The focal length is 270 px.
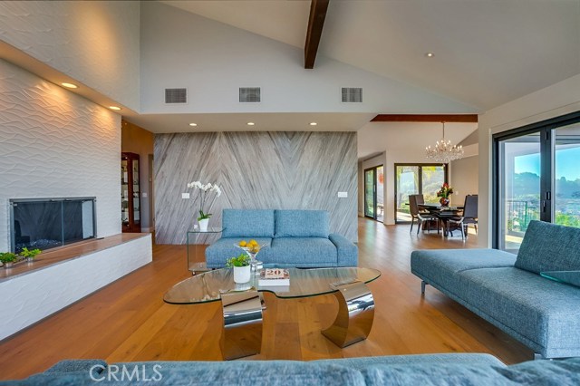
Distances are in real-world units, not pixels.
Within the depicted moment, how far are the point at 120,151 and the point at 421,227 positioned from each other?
7.75 meters

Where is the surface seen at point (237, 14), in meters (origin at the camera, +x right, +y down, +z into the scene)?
(-0.78, -2.69, 4.07)

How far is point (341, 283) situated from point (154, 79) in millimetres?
4282

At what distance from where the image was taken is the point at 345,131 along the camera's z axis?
5793mm

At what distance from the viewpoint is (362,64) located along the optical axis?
14.1ft

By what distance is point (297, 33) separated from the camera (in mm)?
4016

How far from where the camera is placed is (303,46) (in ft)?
14.1

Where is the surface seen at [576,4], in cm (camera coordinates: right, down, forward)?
(250, -165, 235)

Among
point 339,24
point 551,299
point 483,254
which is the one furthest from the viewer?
point 339,24

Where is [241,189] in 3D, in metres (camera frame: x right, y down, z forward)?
(-1.04, -0.07, 5.79)

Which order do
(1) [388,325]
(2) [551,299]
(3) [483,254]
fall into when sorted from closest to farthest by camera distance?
(2) [551,299], (1) [388,325], (3) [483,254]

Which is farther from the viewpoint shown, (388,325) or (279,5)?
(279,5)

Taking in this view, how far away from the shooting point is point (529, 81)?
344 cm

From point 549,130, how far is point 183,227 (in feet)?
20.9

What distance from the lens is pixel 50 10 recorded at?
2850 mm

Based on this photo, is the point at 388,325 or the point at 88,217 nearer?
the point at 388,325

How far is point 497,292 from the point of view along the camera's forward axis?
78.5 inches

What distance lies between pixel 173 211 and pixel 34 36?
3.76 metres

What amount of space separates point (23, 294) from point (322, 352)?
252 cm

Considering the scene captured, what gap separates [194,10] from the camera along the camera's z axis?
436cm

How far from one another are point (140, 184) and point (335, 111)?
19.4 ft

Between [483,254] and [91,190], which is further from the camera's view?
[91,190]

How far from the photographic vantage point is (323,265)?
3539 mm
